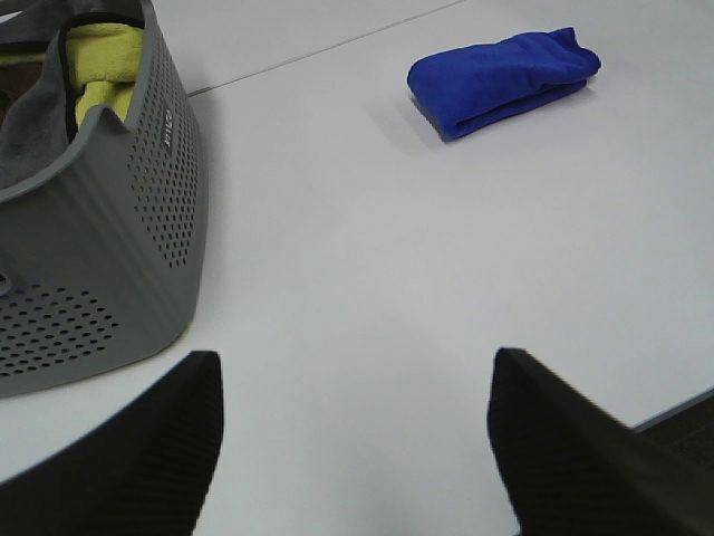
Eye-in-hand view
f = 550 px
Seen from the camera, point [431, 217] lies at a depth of 49.9 centimeters.
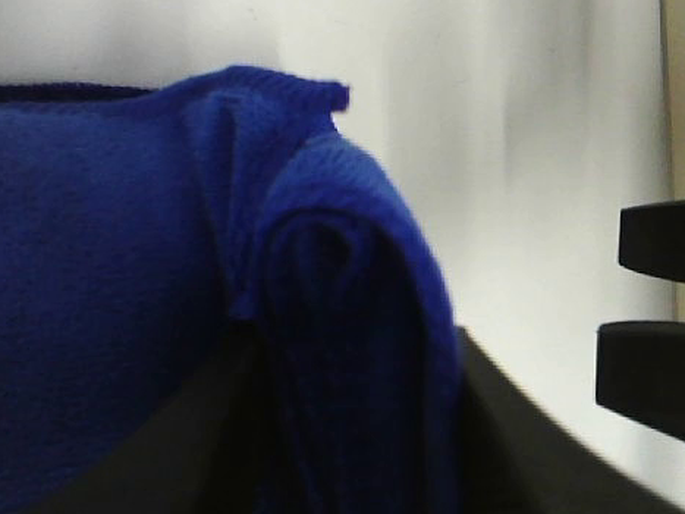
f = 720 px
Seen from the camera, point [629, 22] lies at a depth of 36.9 centimeters.
